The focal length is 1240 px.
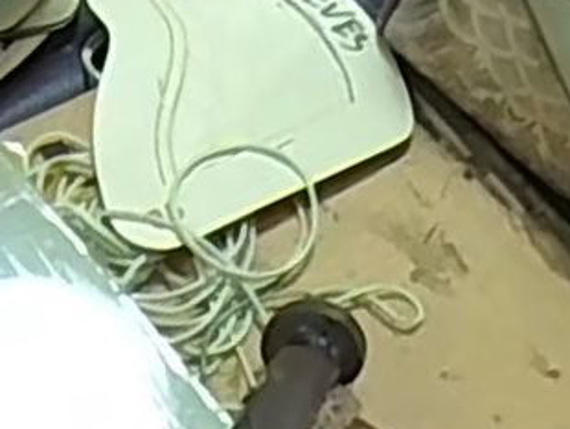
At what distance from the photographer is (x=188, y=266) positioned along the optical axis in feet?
1.270

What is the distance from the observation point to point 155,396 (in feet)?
1.127

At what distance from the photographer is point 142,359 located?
1.143ft

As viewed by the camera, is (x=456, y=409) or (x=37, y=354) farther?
(x=456, y=409)

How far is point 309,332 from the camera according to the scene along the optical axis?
0.360 metres

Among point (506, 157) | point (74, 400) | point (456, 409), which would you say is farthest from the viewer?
point (506, 157)

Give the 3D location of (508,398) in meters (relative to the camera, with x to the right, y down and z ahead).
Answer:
(0.069, 0.057, 0.390)

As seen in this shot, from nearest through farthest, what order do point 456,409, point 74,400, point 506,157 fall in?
1. point 74,400
2. point 456,409
3. point 506,157

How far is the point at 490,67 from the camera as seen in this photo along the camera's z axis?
418 millimetres

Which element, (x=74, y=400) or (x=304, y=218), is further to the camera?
(x=304, y=218)

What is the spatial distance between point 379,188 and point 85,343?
0.125 m

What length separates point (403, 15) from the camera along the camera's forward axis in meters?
0.434

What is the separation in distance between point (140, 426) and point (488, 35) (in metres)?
0.173

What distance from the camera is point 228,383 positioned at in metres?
0.374

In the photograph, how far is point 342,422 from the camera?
337 mm

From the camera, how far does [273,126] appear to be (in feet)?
1.384

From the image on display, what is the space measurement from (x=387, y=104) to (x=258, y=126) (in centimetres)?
5.0

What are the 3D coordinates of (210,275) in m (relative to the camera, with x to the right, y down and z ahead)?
(-0.023, 0.019, 0.387)

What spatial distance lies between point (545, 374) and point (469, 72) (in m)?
0.105

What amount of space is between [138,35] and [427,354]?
149 millimetres

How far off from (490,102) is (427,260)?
60 millimetres

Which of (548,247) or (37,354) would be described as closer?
(37,354)

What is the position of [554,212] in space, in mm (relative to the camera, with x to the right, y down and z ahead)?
(93, -1, 435)
